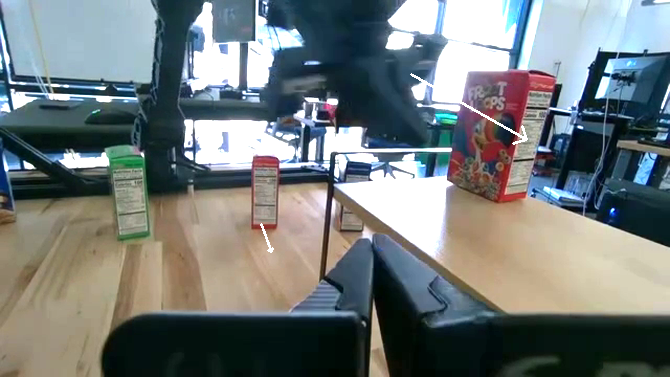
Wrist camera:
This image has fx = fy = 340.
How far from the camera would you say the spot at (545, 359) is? 0.036 metres
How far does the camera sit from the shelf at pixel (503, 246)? 0.236 metres
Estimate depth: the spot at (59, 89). 3.185 metres
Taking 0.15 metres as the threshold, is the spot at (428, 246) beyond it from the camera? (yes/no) yes
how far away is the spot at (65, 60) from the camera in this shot 3.129 metres
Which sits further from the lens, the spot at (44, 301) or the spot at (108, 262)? the spot at (108, 262)
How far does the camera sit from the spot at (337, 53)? 0.276 metres
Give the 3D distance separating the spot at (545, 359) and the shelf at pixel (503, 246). 0.221 metres
